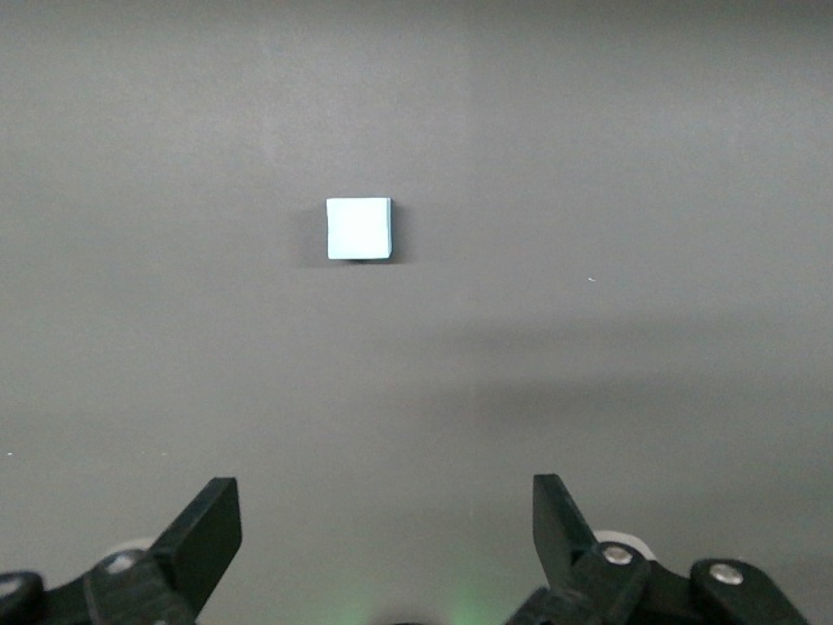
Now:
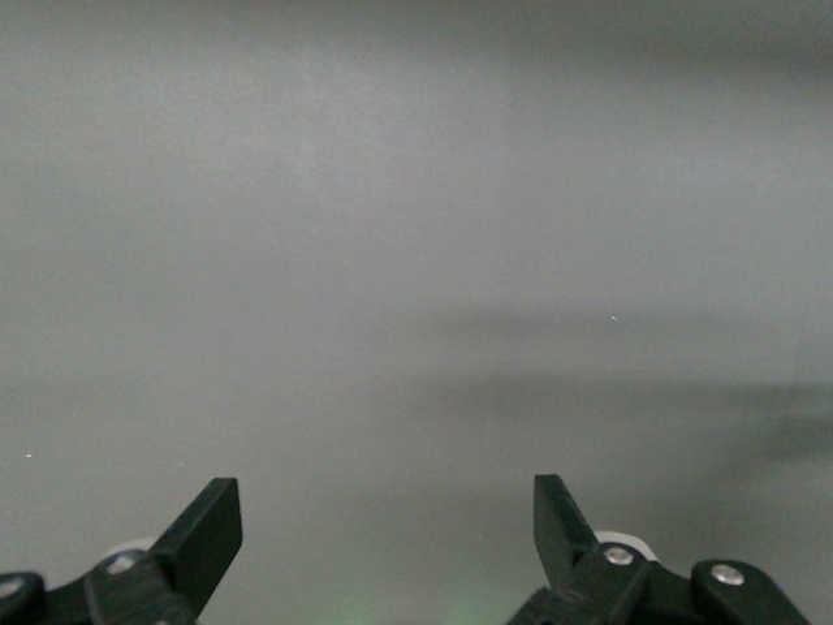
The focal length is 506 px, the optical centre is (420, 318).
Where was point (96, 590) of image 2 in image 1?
on the gripper
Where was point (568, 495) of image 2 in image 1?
on the gripper
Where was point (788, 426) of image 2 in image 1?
[775, 380]
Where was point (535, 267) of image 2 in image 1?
[507, 231]
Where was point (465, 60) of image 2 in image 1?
[422, 25]
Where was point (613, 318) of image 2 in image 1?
[590, 278]
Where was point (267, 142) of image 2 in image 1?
[230, 120]
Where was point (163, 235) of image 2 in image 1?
[132, 219]
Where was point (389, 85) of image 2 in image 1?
[348, 54]
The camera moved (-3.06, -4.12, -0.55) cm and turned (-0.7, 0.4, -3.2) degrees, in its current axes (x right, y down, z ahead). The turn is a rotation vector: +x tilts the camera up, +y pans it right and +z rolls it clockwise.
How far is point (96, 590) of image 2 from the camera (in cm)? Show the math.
Match in image 1: it moves with the camera, so can't triangulate
Estimated depth ≈ 9.7 cm
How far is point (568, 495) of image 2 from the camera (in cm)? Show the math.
Match in image 1: it moves with the camera, so can't triangulate
Estimated depth ≈ 13.6 cm
